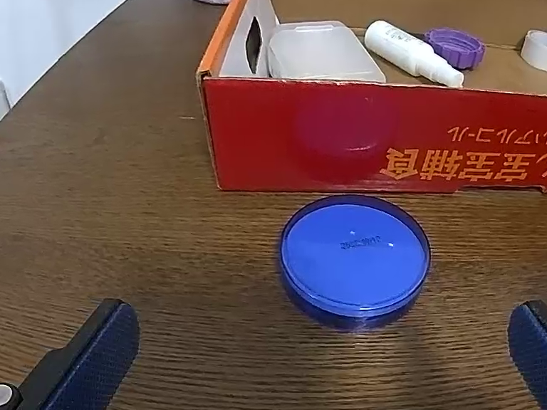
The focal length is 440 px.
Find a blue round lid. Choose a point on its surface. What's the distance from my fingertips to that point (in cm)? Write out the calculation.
Where the fingertips would meet: pixel (322, 288), depth ≈ 13.1 cm
Blue round lid: pixel (354, 257), depth ≈ 18.4 cm
Forward = object depth − fingertip depth = 18.4 − 13.1 = 5.3 cm
Right of the fingertips ≈ 1.3 cm
Down from the fingertips ≈ 0.1 cm
Distance = √(forward² + right² + down²) = √(5.3² + 1.3² + 0.1²) = 5.5 cm
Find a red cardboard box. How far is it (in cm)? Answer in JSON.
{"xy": [501, 132], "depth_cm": 20.7}
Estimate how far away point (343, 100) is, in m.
0.194
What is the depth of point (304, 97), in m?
0.192
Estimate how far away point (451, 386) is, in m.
0.154
